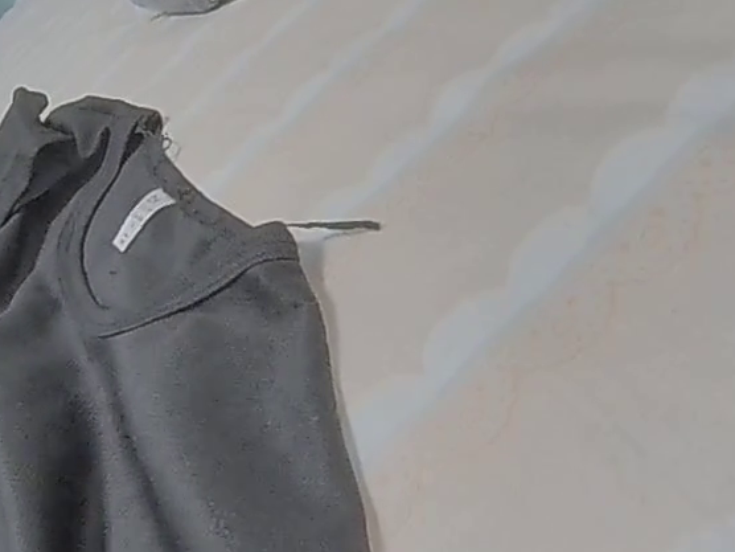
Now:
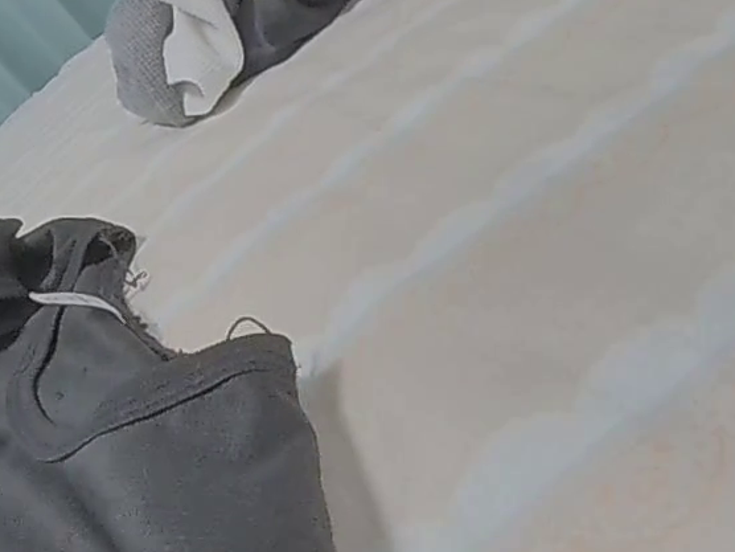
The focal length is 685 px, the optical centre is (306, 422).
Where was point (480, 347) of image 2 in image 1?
[567, 106]
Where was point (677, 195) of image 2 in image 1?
[696, 0]
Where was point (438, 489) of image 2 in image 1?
[560, 193]
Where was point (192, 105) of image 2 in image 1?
out of view
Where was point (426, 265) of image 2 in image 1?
[503, 65]
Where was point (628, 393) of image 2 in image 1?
[689, 116]
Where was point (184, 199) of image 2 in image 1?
[236, 62]
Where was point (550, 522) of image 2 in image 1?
[654, 195]
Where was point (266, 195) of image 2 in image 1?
[326, 44]
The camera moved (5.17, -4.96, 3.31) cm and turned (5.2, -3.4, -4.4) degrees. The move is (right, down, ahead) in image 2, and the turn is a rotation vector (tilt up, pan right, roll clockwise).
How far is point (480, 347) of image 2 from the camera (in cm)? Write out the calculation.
In image 1: (567, 106)
Lens distortion: too large to triangulate
Depth ~ 14.3 cm
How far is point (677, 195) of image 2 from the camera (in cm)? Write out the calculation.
In image 1: (696, 0)
Lens distortion: too large to triangulate
Depth ~ 13.6 cm
